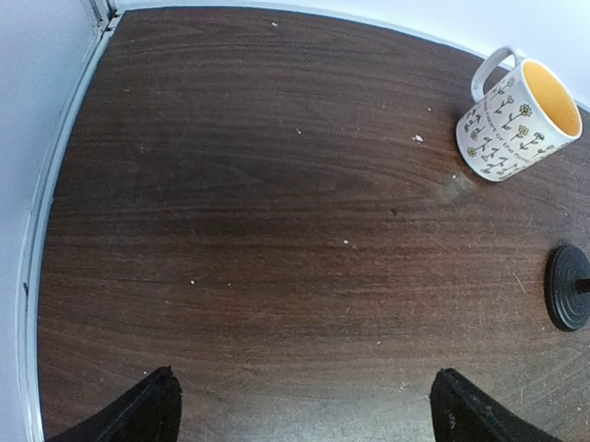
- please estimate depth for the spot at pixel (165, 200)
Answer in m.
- Depth: 0.24 m.
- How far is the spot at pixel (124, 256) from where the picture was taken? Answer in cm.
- 23 cm, roughly.
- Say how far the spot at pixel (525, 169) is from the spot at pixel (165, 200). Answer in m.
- Just about 0.42 m.
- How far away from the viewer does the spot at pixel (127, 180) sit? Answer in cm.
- 24 cm from the camera.
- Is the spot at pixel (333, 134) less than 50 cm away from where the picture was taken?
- Yes.
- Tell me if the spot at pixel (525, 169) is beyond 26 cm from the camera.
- Yes.
